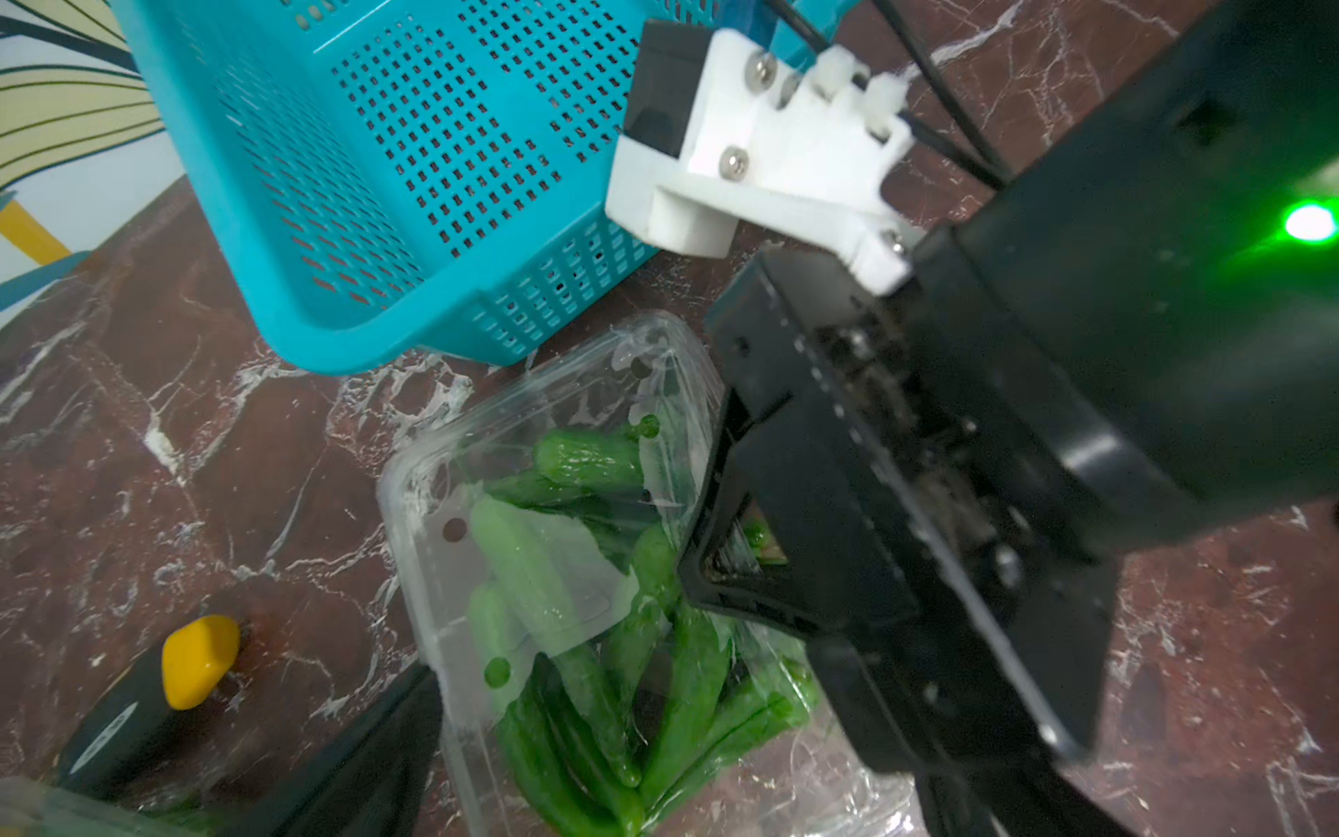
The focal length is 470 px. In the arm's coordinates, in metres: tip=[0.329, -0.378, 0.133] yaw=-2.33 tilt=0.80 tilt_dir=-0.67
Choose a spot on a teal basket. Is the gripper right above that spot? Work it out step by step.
Teal basket: pixel (392, 137)
Going straight down, the gripper lands at: (688, 642)
Error right in the image ≈ -0.178 m
Error up in the image ≈ 0.261 m
Image right, in the arm's axes = (cos(yaw), sin(yaw)) = (cos(-2.33), sin(-2.33)) = (-0.688, -0.725)
Image up, in the arm's axes = (-sin(yaw), cos(yaw)) = (0.725, -0.688)
Move = error right · image right + error up · image up = -0.178 · (-0.688, -0.725) + 0.261 · (0.725, -0.688) = (0.312, -0.051) m
New position = tip + move = (0.329, -0.378) + (0.312, -0.051) = (0.641, -0.429) m
Length of the move = √(0.312² + (-0.051)²) = 0.316 m
Lined up (within 0.02 m)? 0.316 ≥ 0.02, so no
